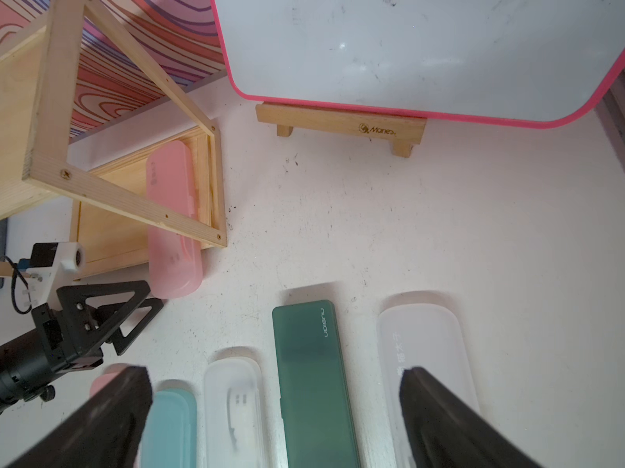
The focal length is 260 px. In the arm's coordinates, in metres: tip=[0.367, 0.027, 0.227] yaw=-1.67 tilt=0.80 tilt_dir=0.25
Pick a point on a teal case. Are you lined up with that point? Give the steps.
Teal case: pixel (319, 426)
Where the gripper would land, going straight down: (345, 336)
Error right in the image ≈ -0.027 m
Error up in the image ≈ -0.078 m
Image right, in the arm's axes = (cos(yaw), sin(yaw)) = (cos(-1.67), sin(-1.67)) = (-0.099, -0.995)
Image up, in the arm's axes = (-sin(yaw), cos(yaw)) = (0.995, -0.099)
Move = error right * image right + error up * image up = -0.027 * (-0.099, -0.995) + (-0.078) * (0.995, -0.099) = (-0.075, 0.035) m
New position = tip + move = (0.367, 0.027) + (-0.075, 0.035) = (0.292, 0.062) m
Distance to move = sqrt((-0.075)^2 + 0.035^2) = 0.083 m
Lined up (within 0.02 m)? 0.083 >= 0.02, so no
